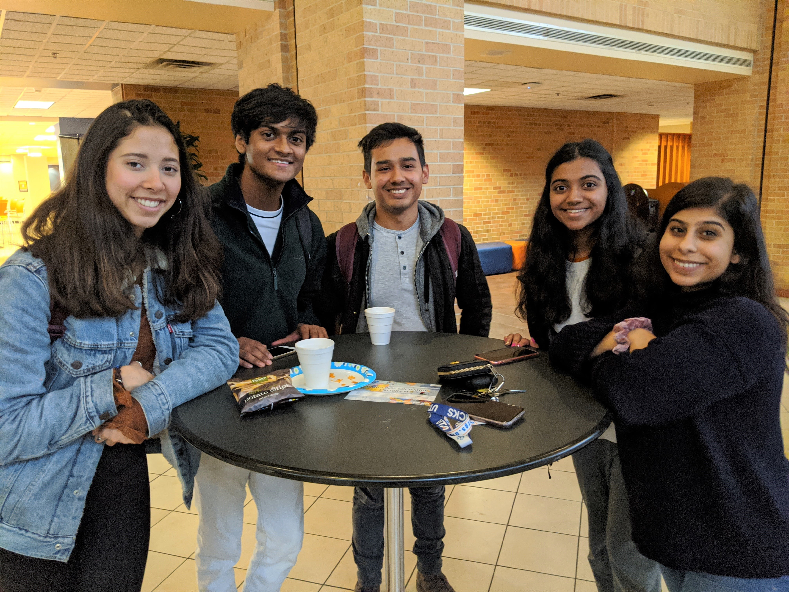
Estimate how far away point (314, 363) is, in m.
1.25
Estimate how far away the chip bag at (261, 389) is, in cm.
124.6
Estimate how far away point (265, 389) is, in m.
1.22
